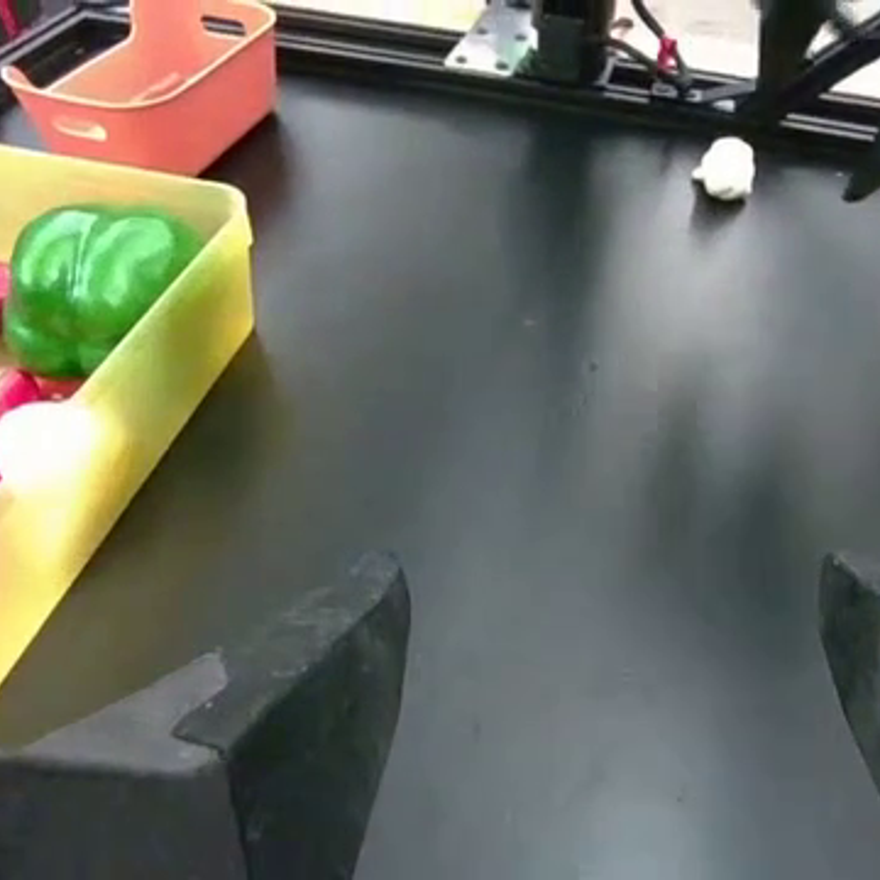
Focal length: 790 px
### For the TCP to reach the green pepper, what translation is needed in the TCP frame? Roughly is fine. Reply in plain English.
To get to the green pepper: 7 in to the left, 1 in up and 9 in forward.

